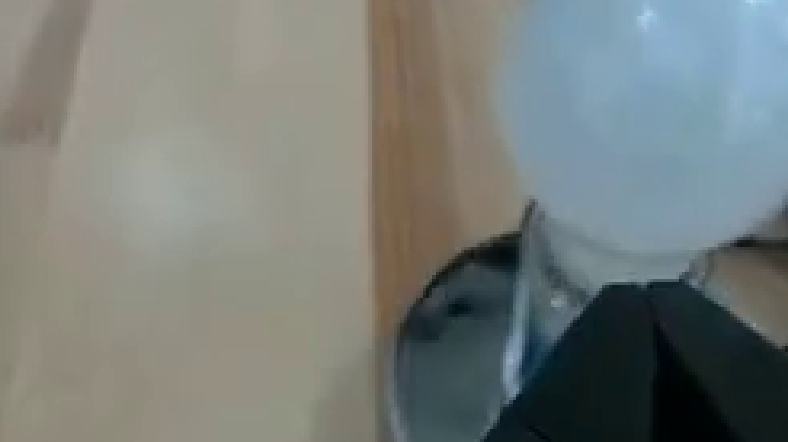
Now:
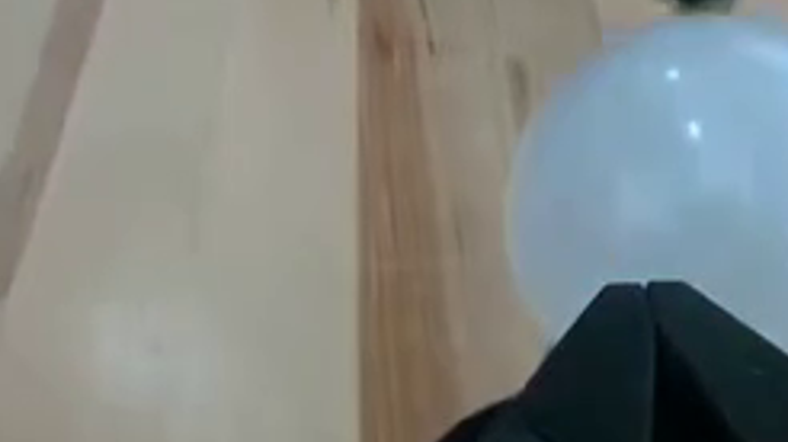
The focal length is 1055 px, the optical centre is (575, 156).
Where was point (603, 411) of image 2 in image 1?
on the gripper
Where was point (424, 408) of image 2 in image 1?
[429, 239]
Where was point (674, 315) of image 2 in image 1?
on the gripper
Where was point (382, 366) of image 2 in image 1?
[392, 207]
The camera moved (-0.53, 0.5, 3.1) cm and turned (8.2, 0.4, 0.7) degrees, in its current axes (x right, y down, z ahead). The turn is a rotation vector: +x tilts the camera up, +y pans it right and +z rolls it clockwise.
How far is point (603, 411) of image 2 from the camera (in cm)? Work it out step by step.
Match in image 1: it moves with the camera, so can't triangulate
Depth by eye ≈ 7.6 cm
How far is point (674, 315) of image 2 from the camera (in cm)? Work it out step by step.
Match in image 1: it moves with the camera, so can't triangulate
Depth by eye ≈ 9.7 cm
